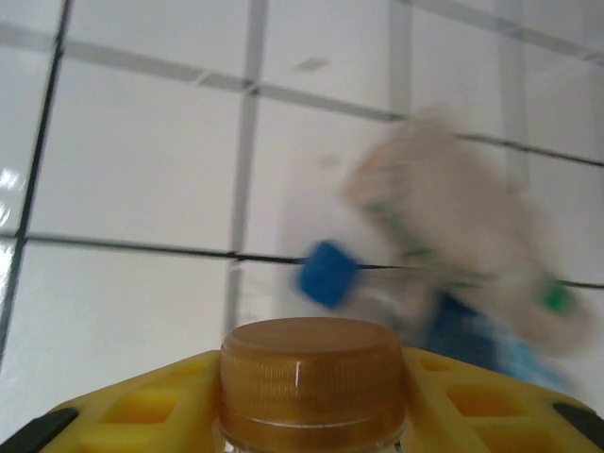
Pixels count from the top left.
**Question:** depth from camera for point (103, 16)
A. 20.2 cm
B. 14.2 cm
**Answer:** A

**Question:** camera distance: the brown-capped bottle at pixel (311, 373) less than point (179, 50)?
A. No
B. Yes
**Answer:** B

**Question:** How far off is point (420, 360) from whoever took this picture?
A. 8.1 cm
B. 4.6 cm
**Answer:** A

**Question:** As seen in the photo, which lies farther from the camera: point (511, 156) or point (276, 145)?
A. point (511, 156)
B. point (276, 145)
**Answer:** A

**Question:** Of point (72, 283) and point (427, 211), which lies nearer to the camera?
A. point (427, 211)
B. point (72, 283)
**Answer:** B

